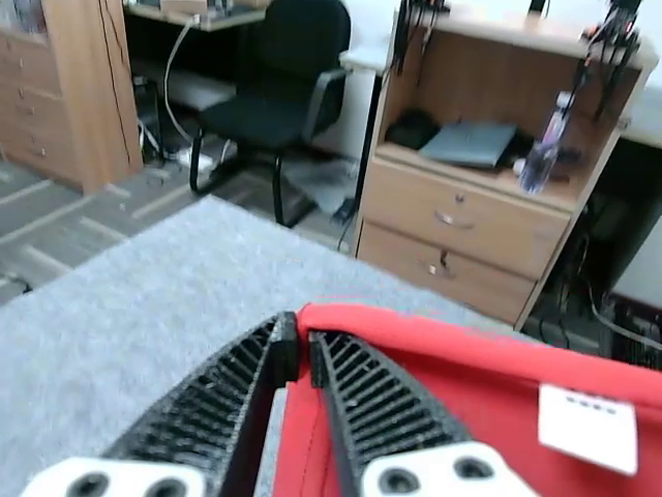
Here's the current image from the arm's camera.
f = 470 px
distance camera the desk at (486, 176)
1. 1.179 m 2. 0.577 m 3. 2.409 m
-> 1. 1.179 m
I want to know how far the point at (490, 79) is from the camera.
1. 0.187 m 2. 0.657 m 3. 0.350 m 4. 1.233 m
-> 4. 1.233 m
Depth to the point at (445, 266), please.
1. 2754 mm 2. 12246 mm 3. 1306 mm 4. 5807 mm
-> 3. 1306 mm
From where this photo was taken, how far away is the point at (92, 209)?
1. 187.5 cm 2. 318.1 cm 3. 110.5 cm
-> 1. 187.5 cm
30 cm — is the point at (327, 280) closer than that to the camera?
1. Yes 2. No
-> 2. No
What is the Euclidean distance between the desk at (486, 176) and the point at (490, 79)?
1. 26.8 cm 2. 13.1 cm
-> 1. 26.8 cm
